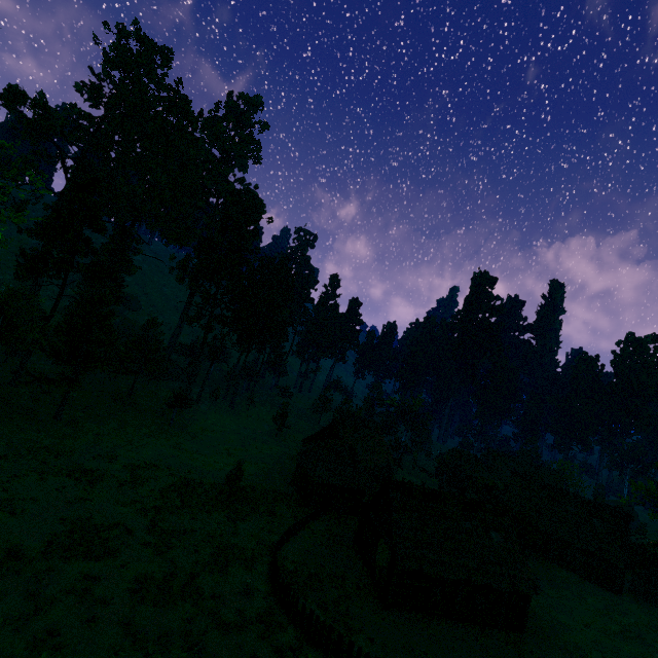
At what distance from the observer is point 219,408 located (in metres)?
59.5

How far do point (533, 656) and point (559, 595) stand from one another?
14.0m

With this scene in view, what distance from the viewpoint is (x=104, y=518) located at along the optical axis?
23.0 metres

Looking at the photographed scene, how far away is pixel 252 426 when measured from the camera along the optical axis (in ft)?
191

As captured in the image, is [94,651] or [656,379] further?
[656,379]

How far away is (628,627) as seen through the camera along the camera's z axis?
92.5ft

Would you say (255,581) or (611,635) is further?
(611,635)

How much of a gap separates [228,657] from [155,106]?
2885 inches

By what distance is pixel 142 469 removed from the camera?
3102 centimetres

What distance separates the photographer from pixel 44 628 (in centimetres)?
1423

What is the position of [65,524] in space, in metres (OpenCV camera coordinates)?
(-17.08, 12.69, 21.31)

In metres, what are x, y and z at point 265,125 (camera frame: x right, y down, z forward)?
(-13.55, -43.51, 70.50)

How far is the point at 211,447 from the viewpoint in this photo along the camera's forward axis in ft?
136

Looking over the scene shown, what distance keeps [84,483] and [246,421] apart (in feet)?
113

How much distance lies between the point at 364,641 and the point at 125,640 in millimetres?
13887

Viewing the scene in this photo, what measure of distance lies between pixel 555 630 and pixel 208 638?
1128 inches

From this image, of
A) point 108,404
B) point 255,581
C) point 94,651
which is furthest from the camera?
point 108,404

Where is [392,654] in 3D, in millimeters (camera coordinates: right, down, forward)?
(3880, 19967, 20188)

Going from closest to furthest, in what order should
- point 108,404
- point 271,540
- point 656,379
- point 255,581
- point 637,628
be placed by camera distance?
point 255,581, point 271,540, point 637,628, point 108,404, point 656,379

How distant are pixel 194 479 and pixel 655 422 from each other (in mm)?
100674

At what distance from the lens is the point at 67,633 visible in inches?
562

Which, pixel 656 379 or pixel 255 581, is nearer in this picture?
pixel 255 581

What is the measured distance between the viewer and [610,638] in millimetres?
27062
